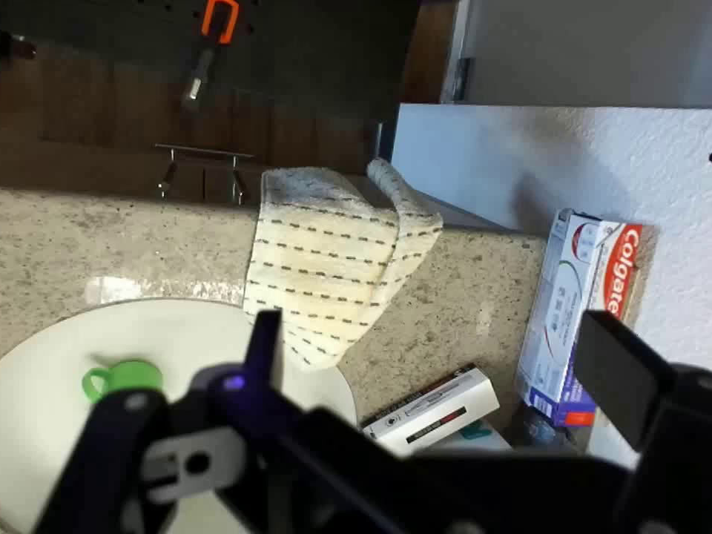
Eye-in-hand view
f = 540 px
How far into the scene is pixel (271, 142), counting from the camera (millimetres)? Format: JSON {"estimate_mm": 1373}
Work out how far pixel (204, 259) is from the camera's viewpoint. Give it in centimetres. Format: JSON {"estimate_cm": 54.3}
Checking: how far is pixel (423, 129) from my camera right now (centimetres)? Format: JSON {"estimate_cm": 111.2}
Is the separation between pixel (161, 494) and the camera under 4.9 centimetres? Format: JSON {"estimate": false}
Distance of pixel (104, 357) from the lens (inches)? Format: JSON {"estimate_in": 21.6}
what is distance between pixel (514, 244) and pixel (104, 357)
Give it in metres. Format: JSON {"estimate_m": 0.464}
